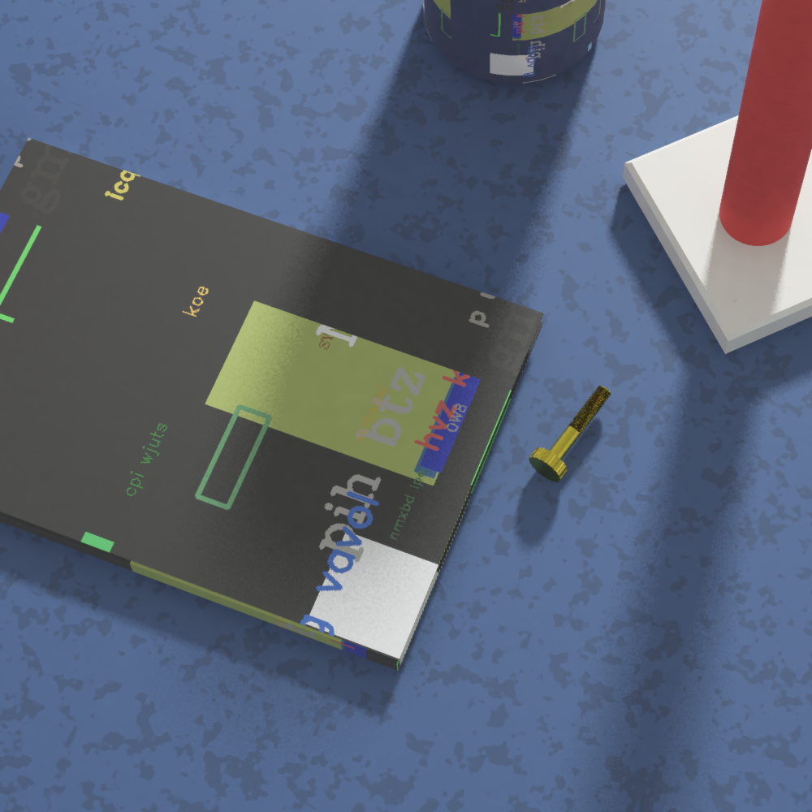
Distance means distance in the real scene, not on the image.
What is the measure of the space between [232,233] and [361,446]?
105mm

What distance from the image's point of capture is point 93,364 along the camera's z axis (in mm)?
847

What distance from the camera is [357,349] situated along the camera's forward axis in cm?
84.6

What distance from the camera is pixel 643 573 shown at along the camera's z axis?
2.676 ft

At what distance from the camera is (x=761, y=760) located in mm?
785

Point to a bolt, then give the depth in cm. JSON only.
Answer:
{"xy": [555, 455], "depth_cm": 82.1}

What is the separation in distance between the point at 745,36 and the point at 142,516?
318mm

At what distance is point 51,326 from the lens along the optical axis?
2.802ft

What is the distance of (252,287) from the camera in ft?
2.817

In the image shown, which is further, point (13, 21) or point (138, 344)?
point (13, 21)

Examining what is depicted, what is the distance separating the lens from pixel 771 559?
0.817m

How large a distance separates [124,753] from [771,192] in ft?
1.019

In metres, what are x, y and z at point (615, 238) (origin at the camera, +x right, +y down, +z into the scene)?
(0.082, -0.066, 0.874)

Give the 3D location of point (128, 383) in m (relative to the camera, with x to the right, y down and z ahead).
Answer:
(-0.105, -0.008, 0.843)

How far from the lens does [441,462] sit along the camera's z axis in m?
0.826

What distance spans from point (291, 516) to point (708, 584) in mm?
155

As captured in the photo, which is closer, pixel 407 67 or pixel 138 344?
pixel 138 344

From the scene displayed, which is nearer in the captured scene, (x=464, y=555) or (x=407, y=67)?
(x=464, y=555)
